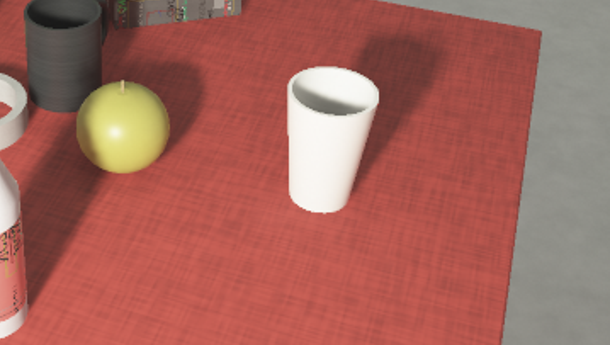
Which of these two is further from the camera: the cup at pixel 325,136, the spot at pixel 214,106? Answer: spot at pixel 214,106
Less than 200 centimetres from the camera: is that where the mug at pixel 65,51 is? Answer yes or no. Answer: Yes.
What's the z-distance of the spot at pixel 124,155 from the camera (centimeters)? Answer: 79.2
camera to the spot at pixel 570,260 distance pls
I need it in centimeters. Answer: 202.4
What's the distance from my viewpoint to the spot at pixel 14,124 (centimeters)? Answer: 83.5
depth of the spot at pixel 165,12
I need it in centimeters. Answer: 100.9
At what distance from the camera does the spot at pixel 471,34 appear (centimeters)? Answer: 105.4
